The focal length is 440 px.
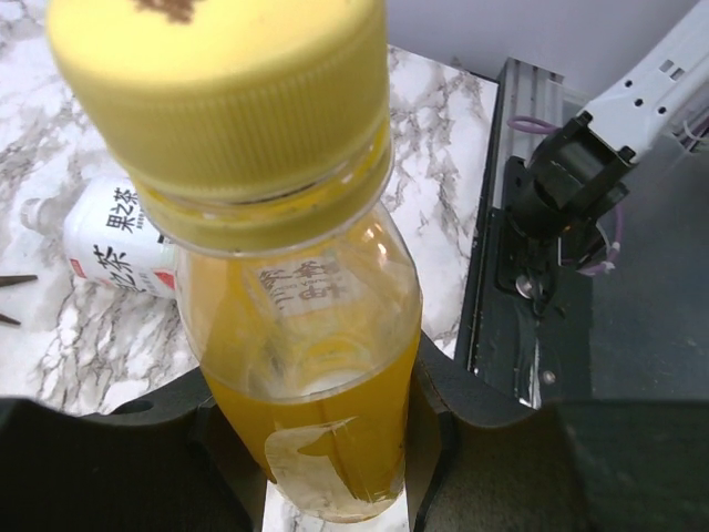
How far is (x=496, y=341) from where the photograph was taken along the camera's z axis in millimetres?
439

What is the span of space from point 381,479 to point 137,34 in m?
0.108

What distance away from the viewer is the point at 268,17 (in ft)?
0.141

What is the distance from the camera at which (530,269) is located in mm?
481

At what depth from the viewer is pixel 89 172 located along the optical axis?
43.4 centimetres

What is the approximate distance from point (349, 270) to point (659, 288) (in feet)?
1.861

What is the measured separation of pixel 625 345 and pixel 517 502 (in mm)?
502

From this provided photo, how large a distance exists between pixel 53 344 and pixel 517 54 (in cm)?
69.8

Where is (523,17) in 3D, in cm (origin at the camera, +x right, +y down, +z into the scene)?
(23.4, -36.0, 60.9)

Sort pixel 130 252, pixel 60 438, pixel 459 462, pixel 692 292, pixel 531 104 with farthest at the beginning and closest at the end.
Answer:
pixel 531 104, pixel 692 292, pixel 130 252, pixel 459 462, pixel 60 438

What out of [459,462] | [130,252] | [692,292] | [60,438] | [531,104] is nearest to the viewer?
[60,438]

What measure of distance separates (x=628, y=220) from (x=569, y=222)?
0.160 meters

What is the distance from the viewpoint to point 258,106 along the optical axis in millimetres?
43

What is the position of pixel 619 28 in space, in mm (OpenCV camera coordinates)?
(359, -333, 589)

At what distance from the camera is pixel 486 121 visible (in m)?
0.597

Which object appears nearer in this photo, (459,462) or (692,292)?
(459,462)

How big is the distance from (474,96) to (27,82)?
1.807ft

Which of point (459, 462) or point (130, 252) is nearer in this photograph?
point (459, 462)

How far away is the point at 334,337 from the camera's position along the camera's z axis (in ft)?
0.249

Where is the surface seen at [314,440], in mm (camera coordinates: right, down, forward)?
(-9, 34, 88)

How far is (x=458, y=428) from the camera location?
66 millimetres

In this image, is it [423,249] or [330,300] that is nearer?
[330,300]

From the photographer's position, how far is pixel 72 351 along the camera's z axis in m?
0.353
